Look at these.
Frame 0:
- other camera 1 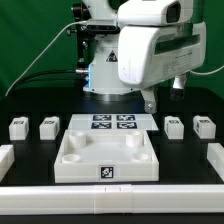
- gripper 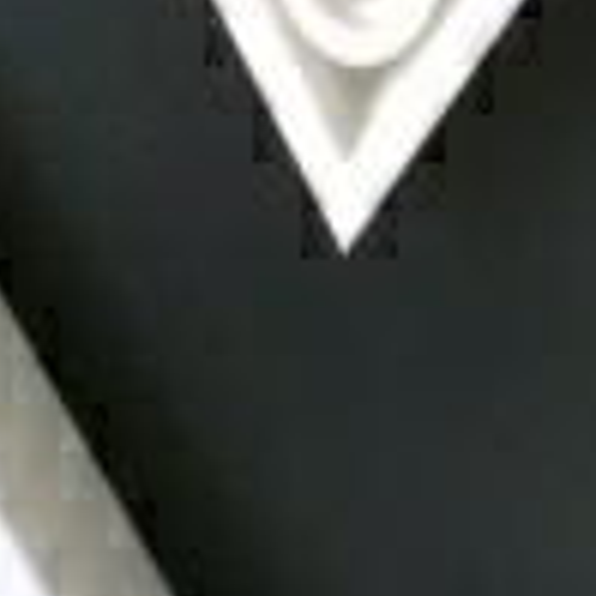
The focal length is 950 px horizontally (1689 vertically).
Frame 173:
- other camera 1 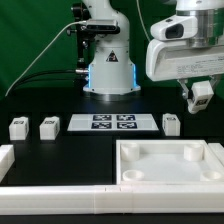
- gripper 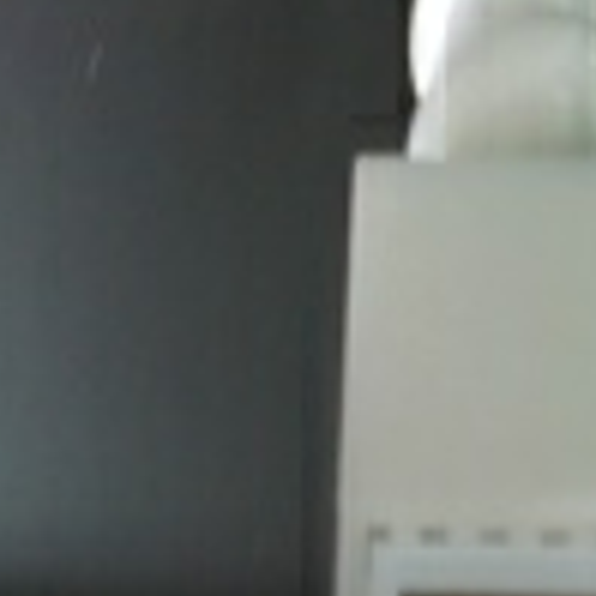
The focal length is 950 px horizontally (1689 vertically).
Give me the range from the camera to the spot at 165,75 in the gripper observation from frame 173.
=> Roughly 0.17 metres.
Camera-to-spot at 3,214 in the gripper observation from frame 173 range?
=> Roughly 0.18 metres.
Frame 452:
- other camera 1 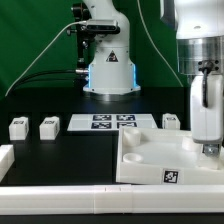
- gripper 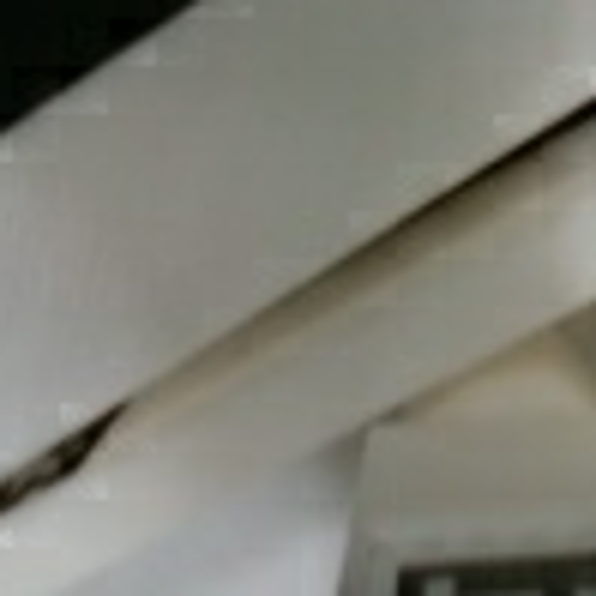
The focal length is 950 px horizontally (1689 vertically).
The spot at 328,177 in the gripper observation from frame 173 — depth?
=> Roughly 0.17 metres.
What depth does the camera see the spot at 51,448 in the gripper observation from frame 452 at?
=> Roughly 0.12 metres.
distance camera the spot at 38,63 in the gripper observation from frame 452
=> Roughly 0.14 metres.
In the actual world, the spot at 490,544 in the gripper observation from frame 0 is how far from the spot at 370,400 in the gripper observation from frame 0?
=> Roughly 0.03 metres.
